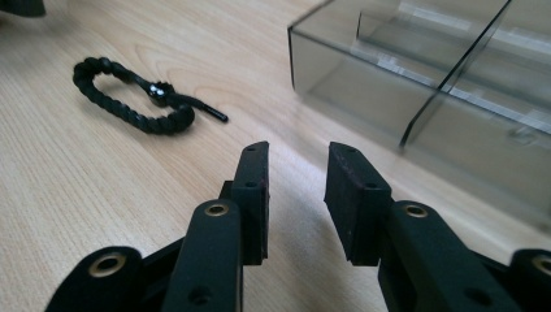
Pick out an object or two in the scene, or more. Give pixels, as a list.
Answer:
- clear compartment box [442,83]
- bracelet [134,98]

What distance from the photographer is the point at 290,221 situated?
0.385ft

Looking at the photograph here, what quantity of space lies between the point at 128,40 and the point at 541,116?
0.260 metres

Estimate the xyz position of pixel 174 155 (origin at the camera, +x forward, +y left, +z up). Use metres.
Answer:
(0.143, 0.051, 0.000)

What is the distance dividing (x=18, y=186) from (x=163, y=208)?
8.0cm

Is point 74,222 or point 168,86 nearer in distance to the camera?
point 74,222

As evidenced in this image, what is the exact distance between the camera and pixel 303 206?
4.76 inches

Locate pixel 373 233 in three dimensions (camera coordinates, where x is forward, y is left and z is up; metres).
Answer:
(0.074, -0.026, -0.020)

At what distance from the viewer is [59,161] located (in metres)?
0.148

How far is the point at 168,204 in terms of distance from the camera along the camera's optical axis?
127 millimetres

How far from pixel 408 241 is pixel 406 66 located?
0.449ft

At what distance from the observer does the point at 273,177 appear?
0.131 m

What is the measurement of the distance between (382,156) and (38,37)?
0.278 meters

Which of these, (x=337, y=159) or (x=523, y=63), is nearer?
(x=337, y=159)

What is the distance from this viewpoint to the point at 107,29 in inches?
8.86

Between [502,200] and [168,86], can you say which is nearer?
[502,200]

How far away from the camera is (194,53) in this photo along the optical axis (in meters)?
0.194

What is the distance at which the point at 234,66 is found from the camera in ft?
0.594
